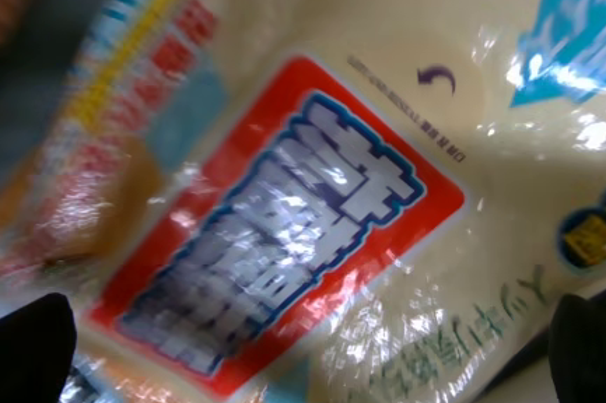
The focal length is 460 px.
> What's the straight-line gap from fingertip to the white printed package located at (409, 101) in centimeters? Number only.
5.1
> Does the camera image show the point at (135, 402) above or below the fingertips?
below
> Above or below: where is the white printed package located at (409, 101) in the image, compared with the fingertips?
above
